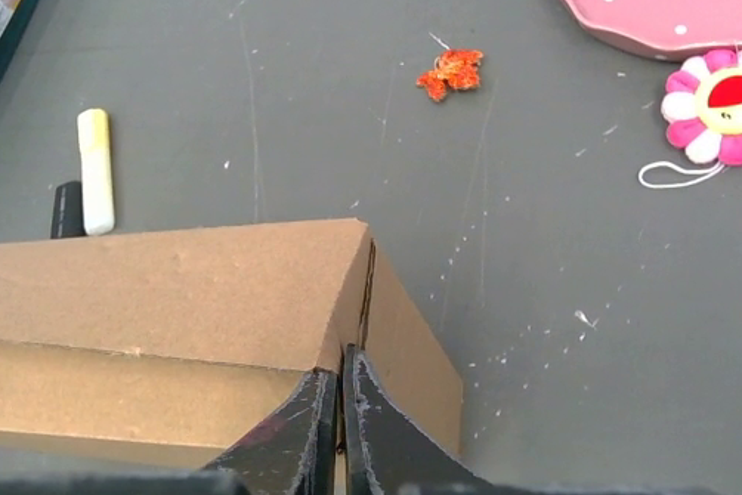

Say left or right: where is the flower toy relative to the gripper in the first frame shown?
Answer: right
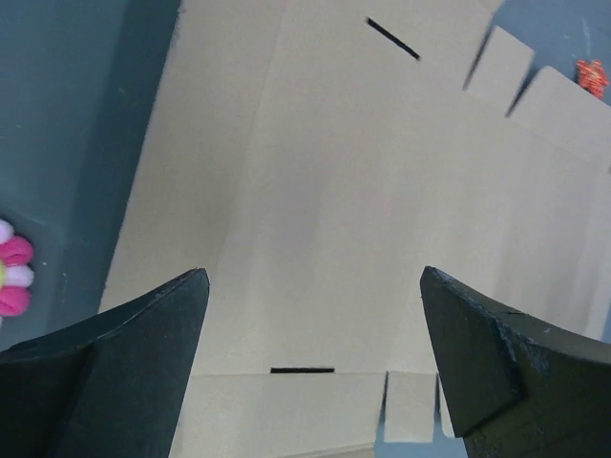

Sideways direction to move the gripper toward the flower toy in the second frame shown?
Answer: left
